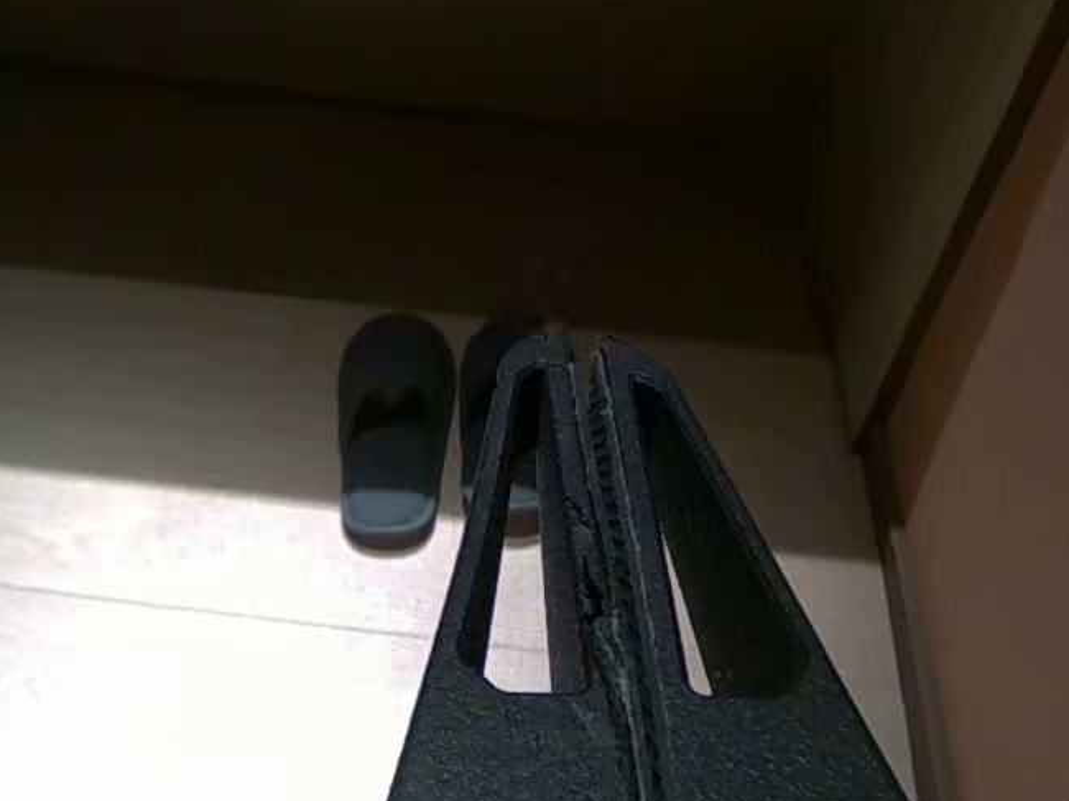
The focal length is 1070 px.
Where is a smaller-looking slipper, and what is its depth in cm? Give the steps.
Position in the image: (390, 382)
Opposite edges: (339, 430), (448, 430)
Apparent size = 448 - 339 = 109 px
Actual size ≈ 9.8 cm
Distance from the camera = focal length · actual size / apparent size = 1070 · 9.8 / 109 = 96.2 cm
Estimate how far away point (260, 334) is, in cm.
106.6
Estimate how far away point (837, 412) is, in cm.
104.3
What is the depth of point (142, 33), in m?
1.32
